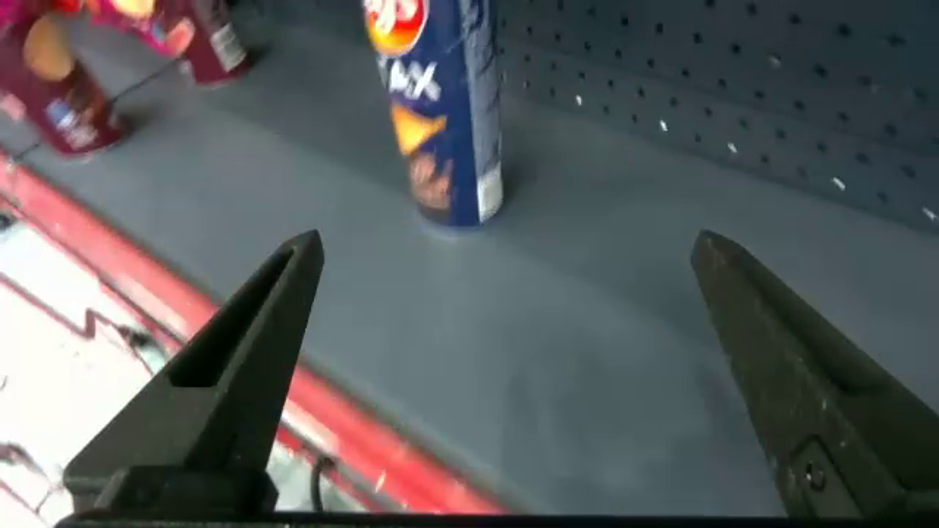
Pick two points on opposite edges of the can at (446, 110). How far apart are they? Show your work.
Actual size ≈ 5.9 cm
Edges: (393, 116), (498, 106)
Size in the image = √((498 - 393)² + (116 - 106)²) = 105 px
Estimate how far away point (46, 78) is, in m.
0.367
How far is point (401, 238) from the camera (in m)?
0.344
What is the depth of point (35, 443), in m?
1.185
